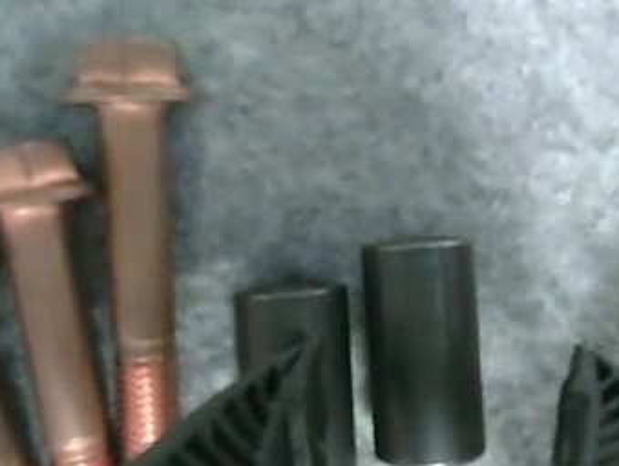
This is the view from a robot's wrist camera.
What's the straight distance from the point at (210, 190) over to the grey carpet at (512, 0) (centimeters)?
5.5 centimeters.
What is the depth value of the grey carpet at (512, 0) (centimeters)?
12.6 centimeters.
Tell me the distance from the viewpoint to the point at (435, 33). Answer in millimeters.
126 millimeters.
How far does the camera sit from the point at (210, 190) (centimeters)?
12.7 centimeters.
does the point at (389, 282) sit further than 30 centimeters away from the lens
No.
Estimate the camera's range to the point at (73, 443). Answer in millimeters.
123 millimeters.
